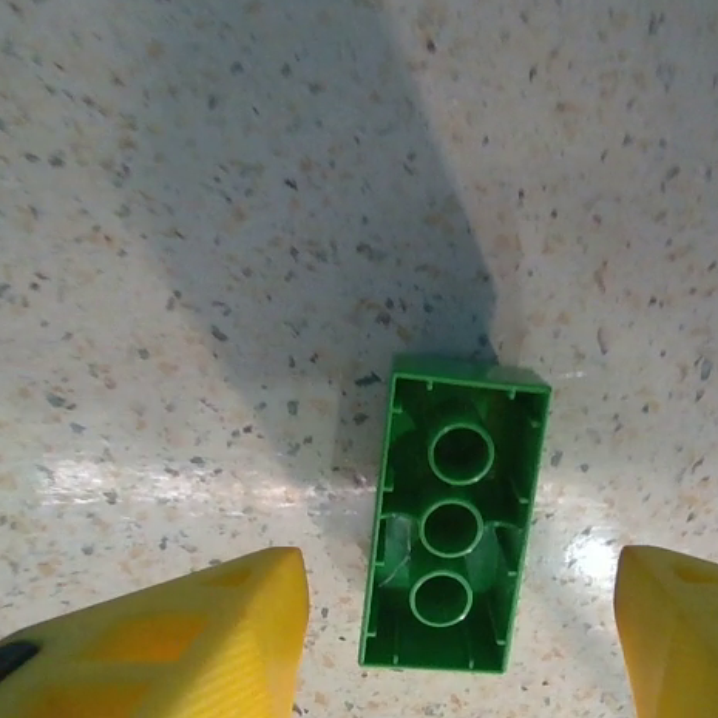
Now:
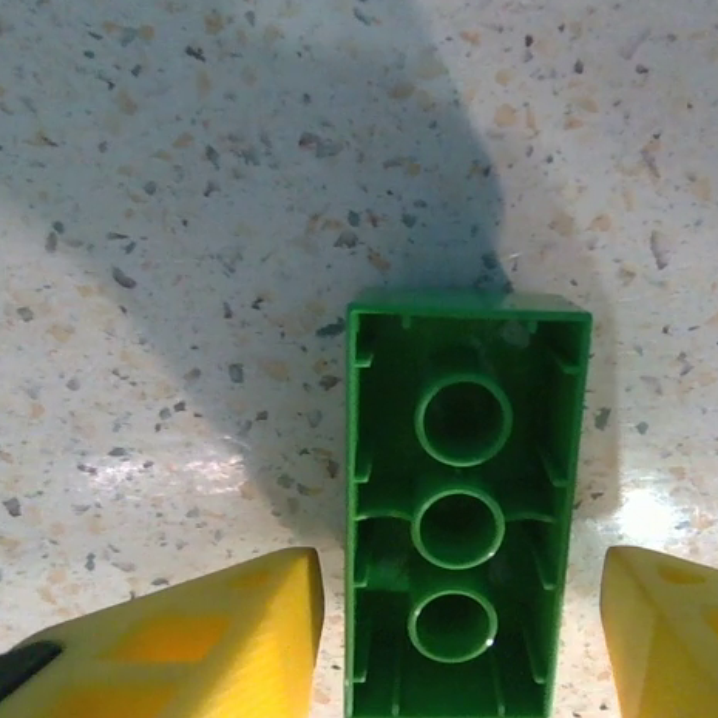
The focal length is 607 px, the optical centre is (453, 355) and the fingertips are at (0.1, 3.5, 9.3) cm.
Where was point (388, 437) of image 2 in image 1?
[404, 461]
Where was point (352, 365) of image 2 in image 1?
[390, 411]
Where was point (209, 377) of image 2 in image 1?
[272, 409]
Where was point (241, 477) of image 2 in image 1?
[287, 485]
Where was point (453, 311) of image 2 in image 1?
[461, 379]
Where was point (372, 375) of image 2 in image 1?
[401, 419]
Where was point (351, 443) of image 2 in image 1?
[383, 464]
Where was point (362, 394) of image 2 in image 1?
[392, 431]
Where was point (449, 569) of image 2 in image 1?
[442, 557]
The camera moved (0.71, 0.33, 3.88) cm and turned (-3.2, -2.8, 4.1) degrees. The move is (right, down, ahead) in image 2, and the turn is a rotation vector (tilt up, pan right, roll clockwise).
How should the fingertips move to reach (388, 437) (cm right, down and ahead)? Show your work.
Match in image 1: (404, 461)
Lens distortion: small
With the camera's turn undone = (404, 461) rotated by (3.2, 2.8, -4.1) degrees = (440, 428)
Disparity in x = 440 − 388 = 52 px
Pixels from centre = 440 − 453 = -13 px
Depth = (focal length × move right − pixels from centre × move ahead) ÷ disparity = (607 × 0.71 − (-13) × 3.88) ÷ 52 = (430.97 − (-50.44)) ÷ 52 = 481.41 ÷ 52 = 9.3 cm
Right of the camera = (x − centre x) × depth ÷ focal length = (388 − 453) × 9.3 ÷ 607 = -1.0 cm
Down from the camera = (y − centre y) × depth ÷ focal length = (437 − 355) × 9.3 ÷ 607 = 1.3 cm
From the fingertips = (right, down, depth) − fingertips = (-1.0, 1.3, 9.3) − (0.1, 3.5, 9.3) = (-1.1, -2.2, 0.0) cm
Between the fingers? no
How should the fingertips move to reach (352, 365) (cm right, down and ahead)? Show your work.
Match in image 1: (390, 411)
Lens distortion: small
With the camera's turn undone = (390, 411) rotated by (3.2, 2.8, -4.1) degrees = (423, 380)
Disparity in x = 423 − 352 = 71 px
Pixels from centre = 423 − 453 = -30 px
Depth = (focal length × move right − pixels from centre × move ahead) ÷ disparity = (607 × 0.71 − (-30) × 3.88) ÷ 71 = (430.97 − (-116.4)) ÷ 71 = 547.37 ÷ 71 = 7.7 cm
Right of the camera = (x − centre x) × depth ÷ focal length = (352 − 453) × 7.7 ÷ 607 = -1.3 cm
Down from the camera = (y − centre y) × depth ÷ focal length = (365 − 355) × 7.7 ÷ 607 = 0.1 cm
From the fingertips = (right, down, depth) − fingertips = (-1.3, 0.1, 7.7) − (0.1, 3.5, 9.3) = (-1.4, -3.4, -1.6) cm
Between the fingers? no
